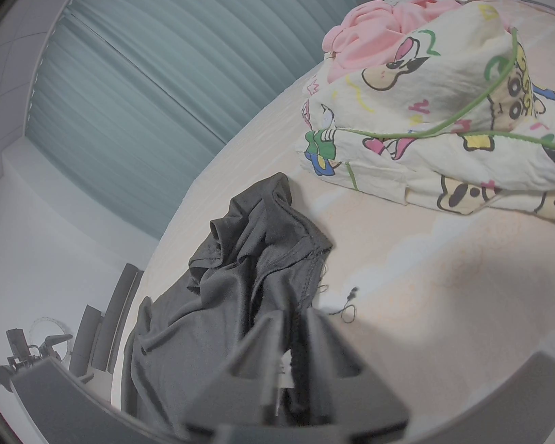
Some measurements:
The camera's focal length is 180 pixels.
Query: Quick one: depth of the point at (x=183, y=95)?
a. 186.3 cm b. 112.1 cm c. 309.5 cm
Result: b
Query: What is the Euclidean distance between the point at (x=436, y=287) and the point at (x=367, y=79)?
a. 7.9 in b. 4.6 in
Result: b
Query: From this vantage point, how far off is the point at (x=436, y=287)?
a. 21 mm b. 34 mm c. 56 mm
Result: c
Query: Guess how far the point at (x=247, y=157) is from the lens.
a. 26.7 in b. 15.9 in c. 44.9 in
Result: b
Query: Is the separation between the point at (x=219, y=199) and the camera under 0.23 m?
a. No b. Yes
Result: a
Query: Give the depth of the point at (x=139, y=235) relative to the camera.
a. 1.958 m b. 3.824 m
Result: a
